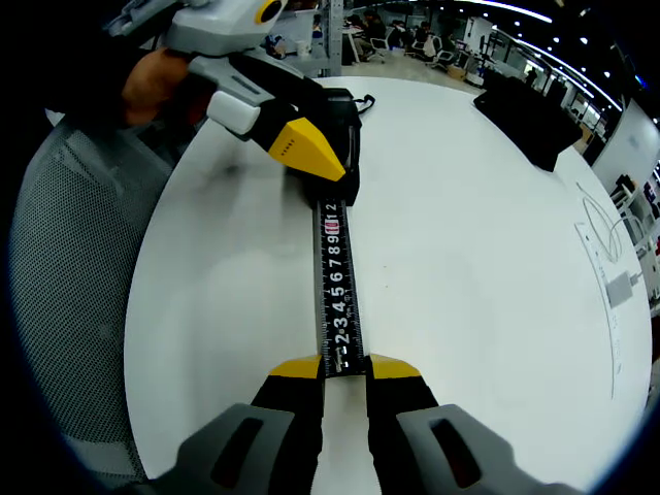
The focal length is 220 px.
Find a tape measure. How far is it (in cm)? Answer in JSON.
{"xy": [342, 351], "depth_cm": 11.3}
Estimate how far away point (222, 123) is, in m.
0.110
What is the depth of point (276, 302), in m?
0.143
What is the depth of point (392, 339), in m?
0.131
